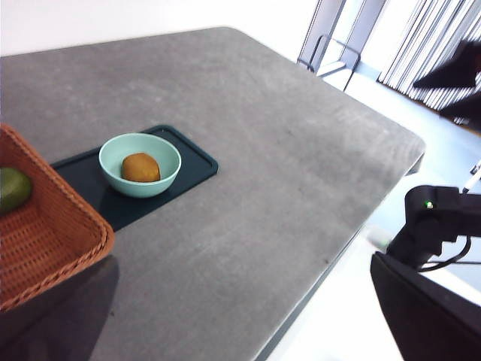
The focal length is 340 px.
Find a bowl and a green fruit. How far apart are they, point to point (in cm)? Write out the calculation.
Bowl: at (122, 146), depth: about 55.9 cm
Green fruit: at (16, 186), depth: about 43.4 cm
Gap across the image: about 11.0 cm
Depth gap = 55.9 - 43.4 = 12.5 cm
Total distance = sqrt(gap across the image^2 + depth gap^2) = sqrt(11.0^2 + 12.5^2) = 16.7 cm
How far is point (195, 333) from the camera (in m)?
0.41
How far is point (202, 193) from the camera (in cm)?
58.8
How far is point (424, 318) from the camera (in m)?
0.09
